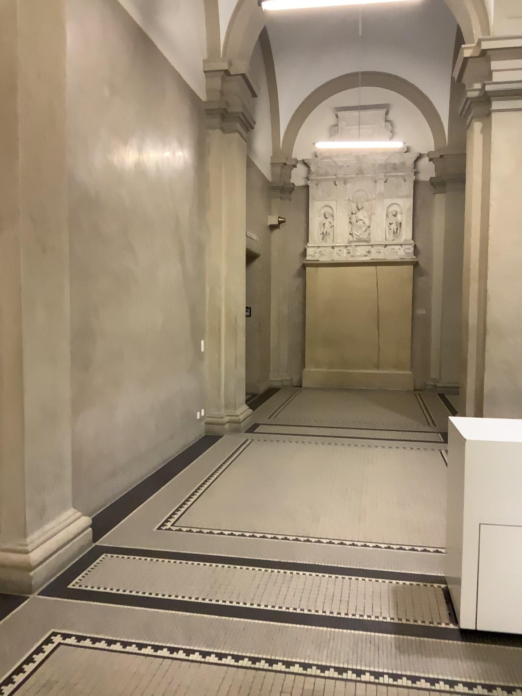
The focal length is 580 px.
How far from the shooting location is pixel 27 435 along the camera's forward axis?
3.43 meters

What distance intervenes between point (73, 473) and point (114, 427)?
2.30 ft

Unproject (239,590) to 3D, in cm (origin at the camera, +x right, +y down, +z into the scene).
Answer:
(-12, 145, 337)

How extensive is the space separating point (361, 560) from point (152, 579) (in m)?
1.34

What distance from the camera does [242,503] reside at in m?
4.82

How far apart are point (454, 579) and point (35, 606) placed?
2.40m

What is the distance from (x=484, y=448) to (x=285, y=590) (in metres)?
1.43

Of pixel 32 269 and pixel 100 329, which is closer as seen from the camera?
pixel 32 269

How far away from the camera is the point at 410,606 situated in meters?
3.20

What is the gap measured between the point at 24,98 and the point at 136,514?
3.06 m

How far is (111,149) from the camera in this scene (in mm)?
4812

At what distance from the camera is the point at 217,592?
334 centimetres

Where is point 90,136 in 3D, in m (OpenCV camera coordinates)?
(-1.31, -1.58, 4.48)

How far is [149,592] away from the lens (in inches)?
131

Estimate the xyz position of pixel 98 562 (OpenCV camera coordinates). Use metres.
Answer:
(-1.03, 1.41, 3.69)

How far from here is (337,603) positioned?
322 cm

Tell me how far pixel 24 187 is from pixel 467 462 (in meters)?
2.84

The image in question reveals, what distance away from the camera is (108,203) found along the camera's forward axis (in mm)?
4719

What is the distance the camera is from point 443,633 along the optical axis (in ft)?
9.58
